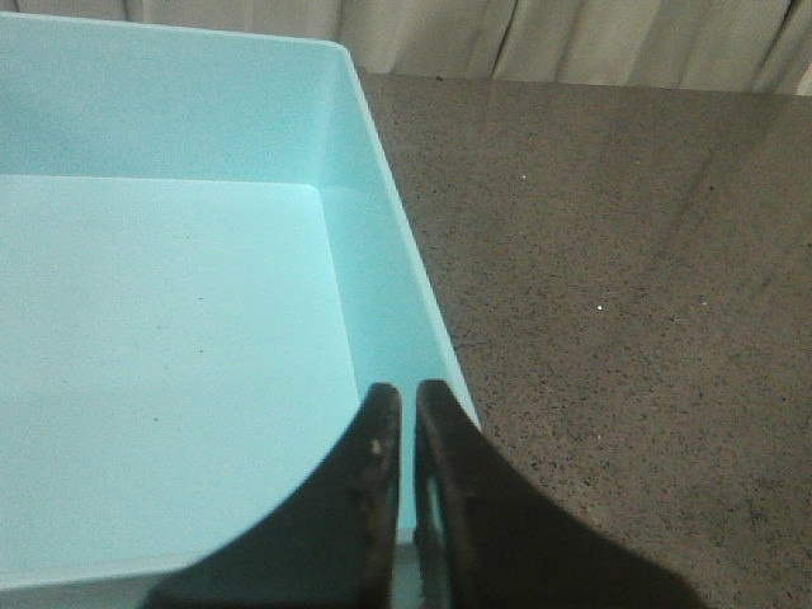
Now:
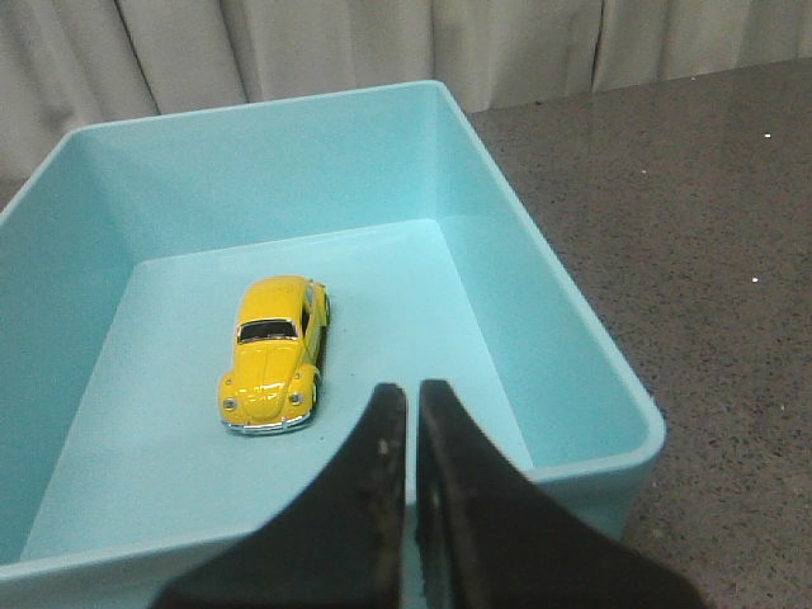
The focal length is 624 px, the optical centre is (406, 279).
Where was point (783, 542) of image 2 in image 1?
hidden
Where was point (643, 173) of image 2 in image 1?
[524, 177]
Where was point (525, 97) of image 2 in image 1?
[429, 68]
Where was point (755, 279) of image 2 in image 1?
[600, 307]
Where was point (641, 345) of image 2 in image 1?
[490, 358]
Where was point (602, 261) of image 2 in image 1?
[470, 264]
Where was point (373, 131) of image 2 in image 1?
[265, 84]
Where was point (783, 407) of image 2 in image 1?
[599, 438]
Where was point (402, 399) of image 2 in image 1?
on the gripper
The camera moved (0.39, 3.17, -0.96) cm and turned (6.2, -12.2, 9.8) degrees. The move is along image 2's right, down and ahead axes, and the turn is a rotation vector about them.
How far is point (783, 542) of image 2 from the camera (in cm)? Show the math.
Match in image 1: hidden, so can't triangulate
Depth by eye ≈ 24.5 cm
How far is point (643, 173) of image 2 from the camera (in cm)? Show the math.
Match in image 1: (524, 177)
Lens distortion: small
With the camera's turn undone = (524, 177) rotated by (-6.2, 12.2, -9.8) degrees = (652, 210)
Shift in y = 210 - 173 = 37 px
Pixels from centre = 210 - 279 = -69 px
Depth = (focal length · move down - pixels from centre · move ahead) / shift = (624 · 3.17 - (-69) · (-0.96)) / 37 = (1978.08 - 66.24) / 37 = 1911.84 / 37 = 51.7 cm
